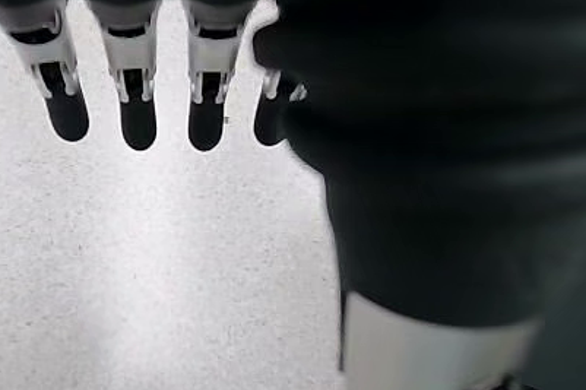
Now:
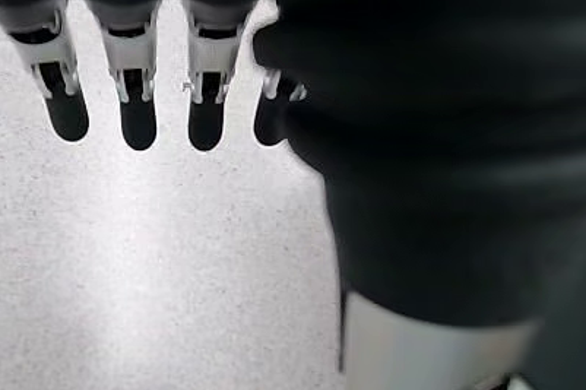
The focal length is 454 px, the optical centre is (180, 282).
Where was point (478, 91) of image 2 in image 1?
on the gripper
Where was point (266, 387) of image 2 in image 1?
out of view
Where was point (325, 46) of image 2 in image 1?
on the gripper
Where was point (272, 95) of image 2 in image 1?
on the gripper
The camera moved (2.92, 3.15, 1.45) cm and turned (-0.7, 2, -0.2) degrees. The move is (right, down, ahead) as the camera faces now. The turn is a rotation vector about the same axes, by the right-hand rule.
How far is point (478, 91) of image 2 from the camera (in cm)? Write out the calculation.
Match in image 1: it moves with the camera, so can't triangulate
Estimated depth ≈ 4.9 cm
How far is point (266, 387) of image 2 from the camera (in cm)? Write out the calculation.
Match in image 1: out of view, so can't triangulate
Estimated depth ≈ 48.8 cm
